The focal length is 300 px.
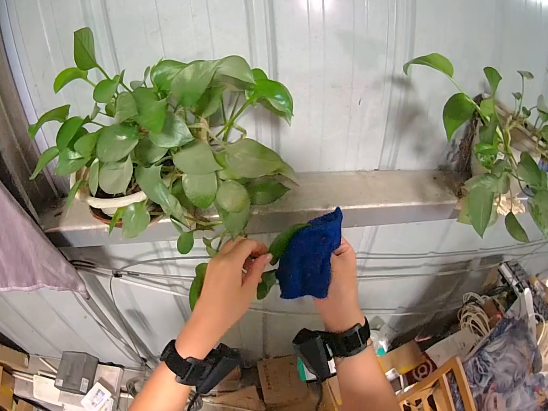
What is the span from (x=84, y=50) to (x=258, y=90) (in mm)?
178

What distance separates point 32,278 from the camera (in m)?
0.43

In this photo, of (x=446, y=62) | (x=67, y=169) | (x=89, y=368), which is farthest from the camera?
(x=89, y=368)

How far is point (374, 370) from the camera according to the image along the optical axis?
322 mm

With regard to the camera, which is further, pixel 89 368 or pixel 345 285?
pixel 89 368

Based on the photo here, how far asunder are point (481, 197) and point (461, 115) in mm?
103

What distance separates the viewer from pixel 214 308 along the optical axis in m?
0.30

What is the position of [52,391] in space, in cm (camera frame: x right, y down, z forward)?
(-93.1, 79.9, 81.1)

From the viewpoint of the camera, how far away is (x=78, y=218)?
40.5 centimetres

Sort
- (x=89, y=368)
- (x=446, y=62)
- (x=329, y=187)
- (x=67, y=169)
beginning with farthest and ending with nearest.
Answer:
(x=89, y=368)
(x=329, y=187)
(x=446, y=62)
(x=67, y=169)

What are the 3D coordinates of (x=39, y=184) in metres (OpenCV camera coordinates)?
(-0.453, -0.053, 0.444)

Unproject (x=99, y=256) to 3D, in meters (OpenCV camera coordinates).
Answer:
(-0.386, 0.111, 0.567)

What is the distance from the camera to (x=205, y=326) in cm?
29.4

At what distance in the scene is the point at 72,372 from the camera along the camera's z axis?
0.83 m

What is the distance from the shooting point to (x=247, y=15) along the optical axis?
347 millimetres

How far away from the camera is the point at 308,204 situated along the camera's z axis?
441mm

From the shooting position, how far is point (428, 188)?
1.598 ft

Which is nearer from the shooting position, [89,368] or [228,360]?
[228,360]

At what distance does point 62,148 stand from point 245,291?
25.4cm

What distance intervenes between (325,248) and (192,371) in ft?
0.68

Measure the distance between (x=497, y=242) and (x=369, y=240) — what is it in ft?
1.87

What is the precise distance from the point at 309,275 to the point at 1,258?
58.8 cm
